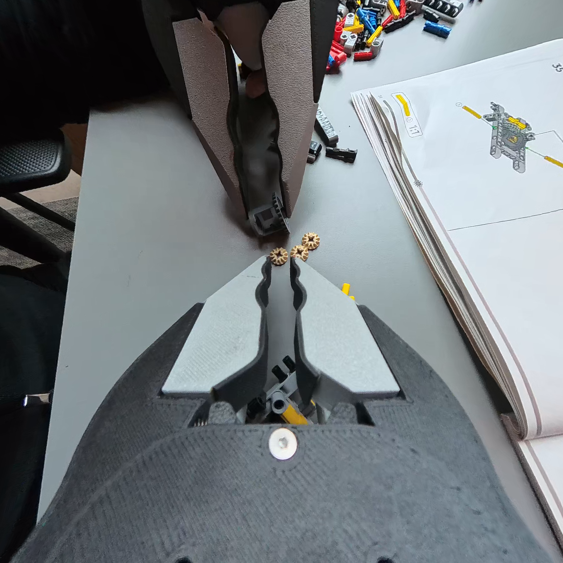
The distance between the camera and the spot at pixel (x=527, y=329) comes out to 12.9 cm.
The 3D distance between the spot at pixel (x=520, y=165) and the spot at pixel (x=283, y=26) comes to 18.4 cm.
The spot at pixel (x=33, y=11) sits 17.5 cm from the camera.
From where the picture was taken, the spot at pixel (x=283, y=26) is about 11.5 cm away.
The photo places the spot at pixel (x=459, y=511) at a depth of 4.1 cm.
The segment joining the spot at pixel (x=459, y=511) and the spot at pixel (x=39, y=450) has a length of 25.4 cm.
